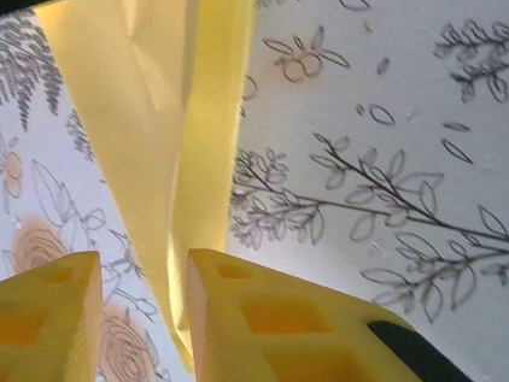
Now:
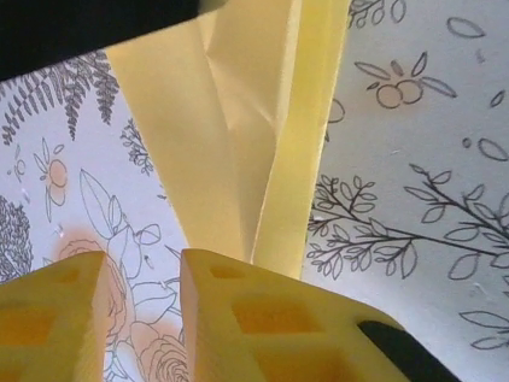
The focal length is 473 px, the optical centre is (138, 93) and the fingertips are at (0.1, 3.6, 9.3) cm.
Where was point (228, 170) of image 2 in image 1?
[159, 151]
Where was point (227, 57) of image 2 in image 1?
[147, 42]
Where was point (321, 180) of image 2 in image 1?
[239, 154]
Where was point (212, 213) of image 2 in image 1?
[144, 194]
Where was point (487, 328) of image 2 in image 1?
[384, 284]
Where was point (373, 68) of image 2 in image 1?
[279, 44]
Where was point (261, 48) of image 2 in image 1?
[172, 31]
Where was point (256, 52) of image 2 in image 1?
[168, 35]
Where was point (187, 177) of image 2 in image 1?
[122, 160]
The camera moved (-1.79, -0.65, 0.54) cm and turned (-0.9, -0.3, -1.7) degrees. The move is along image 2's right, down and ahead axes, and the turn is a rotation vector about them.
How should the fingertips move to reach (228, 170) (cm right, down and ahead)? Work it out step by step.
Same point in image 1: (159, 151)
Lens distortion: small
Without the rotation = (159, 151) rotated by (0.9, 0.3, 1.7) degrees = (160, 144)
Parallax in x = 160 - 228 = -68 px
Pixels from centre = 160 - 138 = 22 px
Depth = (focal length * move right - pixels from centre * move ahead) / parallax = (473 * (-1.79) - 22 * 0.54) / (-68) = (-846.67 - 11.88) / (-68) = -858.55 / (-68) = 12.6 cm
Right of the camera = (x - centre x) * depth / focal length = (228 - 138) * 12.6 / 473 = 2.4 cm
Down from the camera = (y - centre y) * depth / focal length = (170 - 93) * 12.6 / 473 = 2.1 cm
Offset = (right, down, depth) - fingertips = (2.4, 2.1, 12.6) - (0.1, 3.6, 9.3) = (2.3, -1.5, 3.3) cm
Between the fingers? no
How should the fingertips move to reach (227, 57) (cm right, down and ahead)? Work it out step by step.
Same point in image 1: (147, 42)
Lens distortion: small
Without the rotation = (147, 42) rotated by (0.9, 0.3, 1.7) degrees = (151, 35)
Parallax in x = 151 - 227 = -76 px
Pixels from centre = 151 - 138 = 13 px
Depth = (focal length * move right - pixels from centre * move ahead) / parallax = (473 * (-1.79) - 13 * 0.54) / (-76) = (-846.67 - 7.02) / (-76) = -853.69 / (-76) = 11.2 cm
Right of the camera = (x - centre x) * depth / focal length = (227 - 138) * 11.2 / 473 = 2.1 cm
Down from the camera = (y - centre y) * depth / focal length = (57 - 93) * 11.2 / 473 = -0.9 cm
Offset = (right, down, depth) - fingertips = (2.1, -0.9, 11.2) - (0.1, 3.6, 9.3) = (2.0, -4.5, 1.9) cm
Between the fingers? no
